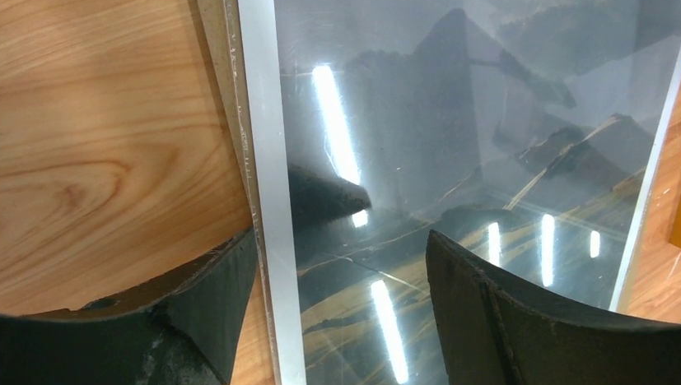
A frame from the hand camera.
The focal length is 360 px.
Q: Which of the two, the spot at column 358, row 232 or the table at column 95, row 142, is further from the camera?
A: The spot at column 358, row 232.
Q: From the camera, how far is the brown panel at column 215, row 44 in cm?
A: 12.3 cm.
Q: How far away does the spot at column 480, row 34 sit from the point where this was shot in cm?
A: 16.5 cm.
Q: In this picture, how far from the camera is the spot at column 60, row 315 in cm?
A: 6.2 cm.
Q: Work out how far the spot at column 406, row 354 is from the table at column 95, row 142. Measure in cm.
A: 18.9 cm.
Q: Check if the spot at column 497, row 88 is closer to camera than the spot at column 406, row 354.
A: Yep.
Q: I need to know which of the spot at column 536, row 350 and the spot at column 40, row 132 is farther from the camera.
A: The spot at column 40, row 132.
